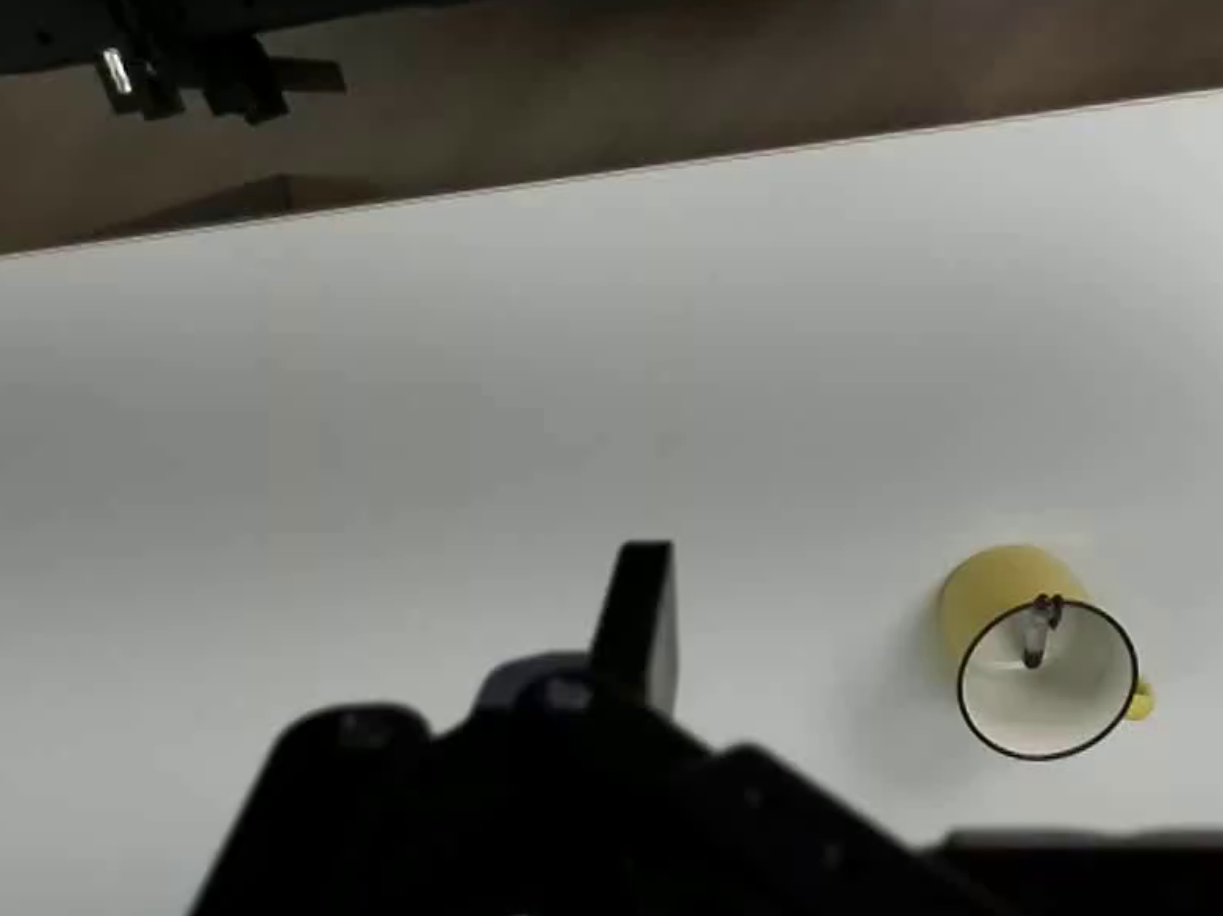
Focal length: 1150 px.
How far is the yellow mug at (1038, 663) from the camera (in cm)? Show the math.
True size ≈ 11.8 cm
Endpoints: (982, 551), (1082, 749)
Apparent size = √((1082 - 982)² + (749 - 551)²) = 222 px
Distance = focal length × true size / apparent size = 1150 × 11.8 / 222 = 61.1 cm
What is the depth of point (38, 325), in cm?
57.7
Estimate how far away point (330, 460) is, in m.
0.61
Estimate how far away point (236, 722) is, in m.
0.66
